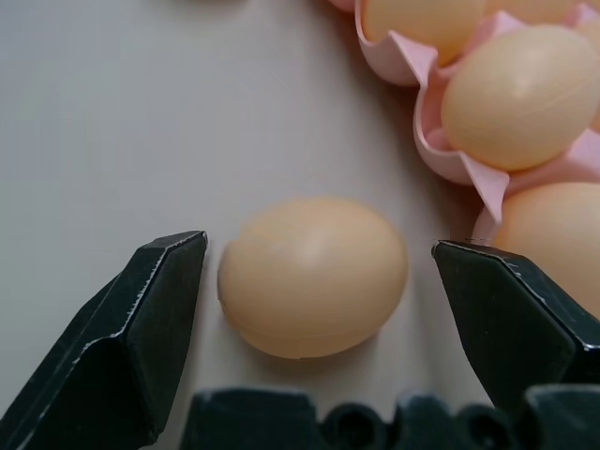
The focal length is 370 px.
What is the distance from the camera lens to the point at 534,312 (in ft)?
0.205

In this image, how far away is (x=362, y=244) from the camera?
8.7cm

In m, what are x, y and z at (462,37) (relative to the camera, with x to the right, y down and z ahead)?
(0.055, -0.061, 0.120)

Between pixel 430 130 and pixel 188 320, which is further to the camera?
pixel 430 130

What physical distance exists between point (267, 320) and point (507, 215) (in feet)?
0.248

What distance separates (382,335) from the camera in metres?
0.106

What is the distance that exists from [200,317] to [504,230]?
0.292 ft

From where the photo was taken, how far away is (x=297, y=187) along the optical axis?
126 millimetres

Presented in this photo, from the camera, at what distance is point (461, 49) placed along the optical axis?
0.124 m

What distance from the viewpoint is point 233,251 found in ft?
0.289

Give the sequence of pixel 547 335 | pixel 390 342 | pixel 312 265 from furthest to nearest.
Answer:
pixel 390 342 → pixel 312 265 → pixel 547 335

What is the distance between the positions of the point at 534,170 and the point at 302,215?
77 mm

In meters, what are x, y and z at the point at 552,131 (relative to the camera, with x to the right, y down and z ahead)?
(0.070, -0.025, 0.099)

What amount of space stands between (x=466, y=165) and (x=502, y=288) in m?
0.047

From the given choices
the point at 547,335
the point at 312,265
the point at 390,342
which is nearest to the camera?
the point at 547,335

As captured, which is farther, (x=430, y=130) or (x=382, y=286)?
(x=430, y=130)

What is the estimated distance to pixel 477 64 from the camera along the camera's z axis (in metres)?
0.106

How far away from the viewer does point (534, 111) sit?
3.83 inches

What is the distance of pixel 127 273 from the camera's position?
2.65 inches

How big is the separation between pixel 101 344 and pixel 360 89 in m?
0.135

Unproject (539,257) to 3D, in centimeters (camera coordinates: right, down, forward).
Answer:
(6.5, 0.9, 9.7)

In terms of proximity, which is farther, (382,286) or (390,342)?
(390,342)

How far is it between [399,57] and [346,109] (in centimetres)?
3.0
